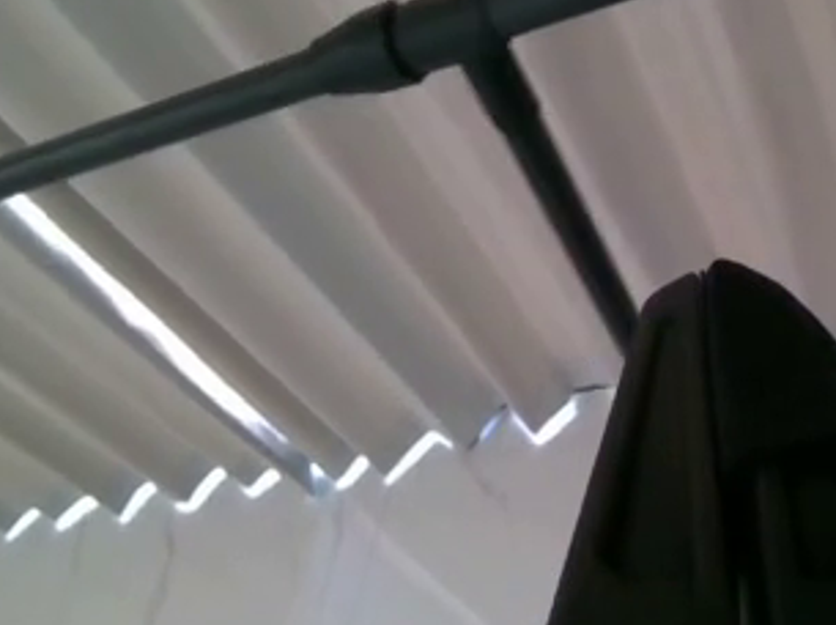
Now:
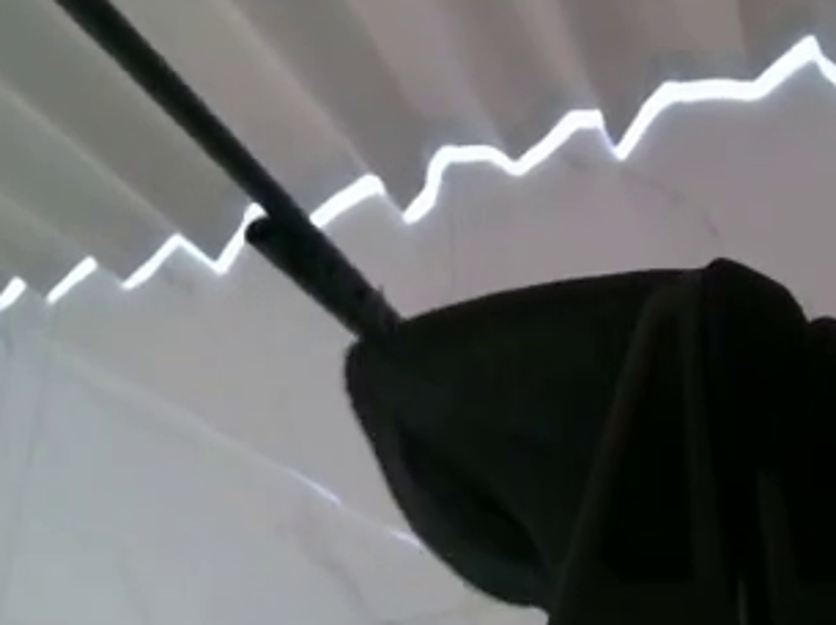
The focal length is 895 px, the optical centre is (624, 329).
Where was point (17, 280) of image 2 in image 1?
[362, 459]
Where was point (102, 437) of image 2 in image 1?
out of view
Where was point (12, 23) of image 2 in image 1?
[421, 251]
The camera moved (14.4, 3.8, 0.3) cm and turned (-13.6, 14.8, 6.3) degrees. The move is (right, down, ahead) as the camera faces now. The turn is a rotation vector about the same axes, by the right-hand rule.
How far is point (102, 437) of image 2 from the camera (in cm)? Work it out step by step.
Match in image 1: out of view, so can't triangulate
Estimated depth ~ 148.7 cm
